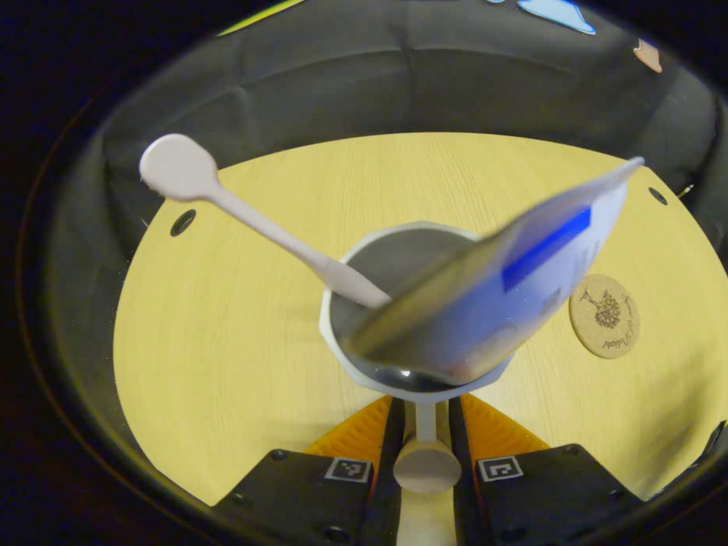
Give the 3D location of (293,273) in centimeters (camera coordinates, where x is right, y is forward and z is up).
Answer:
(-7.0, 24.2, 0.0)

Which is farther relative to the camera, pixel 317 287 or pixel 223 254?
pixel 223 254

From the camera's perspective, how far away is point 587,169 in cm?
27.4

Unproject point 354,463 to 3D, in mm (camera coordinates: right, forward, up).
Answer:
(-9, 63, -73)

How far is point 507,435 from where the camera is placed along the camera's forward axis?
0.223ft

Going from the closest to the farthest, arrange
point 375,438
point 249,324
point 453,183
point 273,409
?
point 375,438
point 273,409
point 249,324
point 453,183

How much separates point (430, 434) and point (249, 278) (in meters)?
0.235

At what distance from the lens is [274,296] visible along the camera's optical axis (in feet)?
0.762

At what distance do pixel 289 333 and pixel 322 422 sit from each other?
8.9 cm

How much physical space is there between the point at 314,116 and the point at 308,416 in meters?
0.524

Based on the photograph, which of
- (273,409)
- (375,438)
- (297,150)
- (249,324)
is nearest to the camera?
(375,438)

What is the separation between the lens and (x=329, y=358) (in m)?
0.193

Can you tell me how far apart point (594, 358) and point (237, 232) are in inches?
16.74

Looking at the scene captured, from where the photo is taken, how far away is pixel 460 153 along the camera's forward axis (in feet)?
1.032

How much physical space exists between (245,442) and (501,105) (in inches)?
25.97

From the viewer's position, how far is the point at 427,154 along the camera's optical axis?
0.319 metres

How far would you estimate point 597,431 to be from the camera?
0.101 m

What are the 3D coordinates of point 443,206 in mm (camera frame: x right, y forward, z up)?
(85, 257, 84)

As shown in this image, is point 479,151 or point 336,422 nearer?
point 336,422

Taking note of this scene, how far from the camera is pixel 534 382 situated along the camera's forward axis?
14.9cm

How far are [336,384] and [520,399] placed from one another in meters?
0.148

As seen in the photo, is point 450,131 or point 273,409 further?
point 450,131

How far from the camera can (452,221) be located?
0.245m
